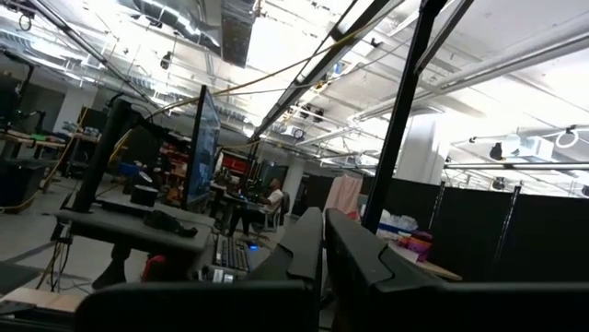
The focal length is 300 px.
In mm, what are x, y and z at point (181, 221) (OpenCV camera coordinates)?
(-459, 211, 1184)

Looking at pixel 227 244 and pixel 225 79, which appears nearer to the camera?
pixel 227 244

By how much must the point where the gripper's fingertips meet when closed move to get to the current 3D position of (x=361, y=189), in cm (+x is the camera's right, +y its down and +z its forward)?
(89.1, 27.2, 409.2)

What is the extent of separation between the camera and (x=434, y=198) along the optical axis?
310.6cm

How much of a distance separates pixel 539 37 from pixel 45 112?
634.9cm

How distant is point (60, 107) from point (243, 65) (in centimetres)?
317.3

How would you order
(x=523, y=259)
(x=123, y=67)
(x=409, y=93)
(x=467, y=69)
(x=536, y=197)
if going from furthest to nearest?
(x=123, y=67), (x=467, y=69), (x=536, y=197), (x=523, y=259), (x=409, y=93)

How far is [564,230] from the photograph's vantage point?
6.315 ft

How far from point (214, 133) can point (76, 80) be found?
4.893 meters

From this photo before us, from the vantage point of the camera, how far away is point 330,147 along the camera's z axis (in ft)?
17.515

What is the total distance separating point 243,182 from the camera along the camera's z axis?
14.963 ft

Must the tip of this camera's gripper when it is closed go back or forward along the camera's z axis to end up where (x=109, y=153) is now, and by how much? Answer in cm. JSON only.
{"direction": "forward", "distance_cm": 88.5}

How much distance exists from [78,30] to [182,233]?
504.0 cm

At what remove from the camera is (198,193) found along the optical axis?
3.990 feet

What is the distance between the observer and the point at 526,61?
8.192 feet

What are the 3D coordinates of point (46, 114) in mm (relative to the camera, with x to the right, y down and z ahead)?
(-3947, -848, 4643)

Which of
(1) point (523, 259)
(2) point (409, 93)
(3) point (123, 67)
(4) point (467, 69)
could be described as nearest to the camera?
(2) point (409, 93)

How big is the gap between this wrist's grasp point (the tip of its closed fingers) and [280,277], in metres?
0.052

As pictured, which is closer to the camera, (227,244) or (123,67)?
(227,244)

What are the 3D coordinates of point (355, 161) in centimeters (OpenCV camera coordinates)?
(103.9, -12.3, 530.3)

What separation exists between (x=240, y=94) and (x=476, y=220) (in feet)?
11.474

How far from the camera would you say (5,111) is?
3.479 m

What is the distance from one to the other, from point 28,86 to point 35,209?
7.208 ft

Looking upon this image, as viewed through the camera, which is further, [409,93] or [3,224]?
[3,224]

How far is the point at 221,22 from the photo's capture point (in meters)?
3.358

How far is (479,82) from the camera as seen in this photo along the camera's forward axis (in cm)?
293.1

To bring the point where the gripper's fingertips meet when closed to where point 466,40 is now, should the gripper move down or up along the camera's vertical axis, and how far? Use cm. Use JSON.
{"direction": "up", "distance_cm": 124.7}
